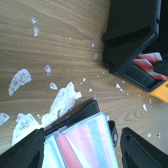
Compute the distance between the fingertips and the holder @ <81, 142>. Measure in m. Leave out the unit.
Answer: 0.063
